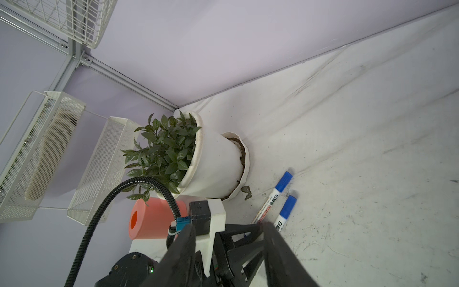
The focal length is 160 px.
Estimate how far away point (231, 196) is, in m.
0.346
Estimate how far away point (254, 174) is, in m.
0.341
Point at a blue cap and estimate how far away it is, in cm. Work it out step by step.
Position in the image: (287, 176)
Opposite edges: (277, 190), (289, 173)
Apparent size = sqrt((289 - 277)^2 + (190 - 173)^2) = 21 px
Actual size: about 3.4 cm
Distance from the camera = focal length * actual size / apparent size = 160 * 3.4 / 21 = 25.9 cm
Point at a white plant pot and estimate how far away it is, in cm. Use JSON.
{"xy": [211, 179], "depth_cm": 30.1}
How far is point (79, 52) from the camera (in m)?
0.537
